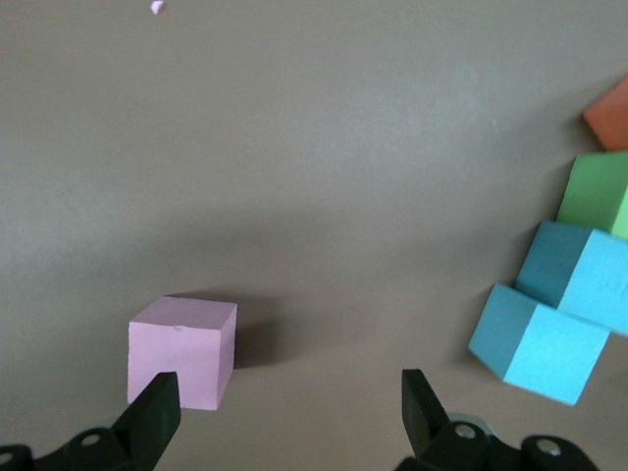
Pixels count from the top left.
Question: If this photo were rotated 180 degrees, which would then sit nearer the top edge, the orange block at (606, 117) or the tabled pink block at (183, 336)? Answer in JSON.
Answer: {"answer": "the tabled pink block"}

Question: Judging by the camera image, is 'the gripper is not to the left of the orange block at (606, 117)' true or false? Answer in JSON.
Answer: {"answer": "false"}

Question: Suppose a robot must pull the tabled pink block at (183, 336), not push it, so it ends up further off-centre in the image. Which side of the tabled pink block at (183, 336) should the gripper hold, right or left? Answer in JSON.
Answer: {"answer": "left"}

Question: Working up from the photo's lower edge, would the orange block at (606, 117) be met later than the tabled pink block at (183, 336)? Answer in JSON.
Answer: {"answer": "yes"}

Question: If the image is cropped to the columns between its left edge and the orange block at (606, 117)'s center, is the tabled pink block at (183, 336)'s center inside the crop? Answer in JSON.
Answer: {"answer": "yes"}

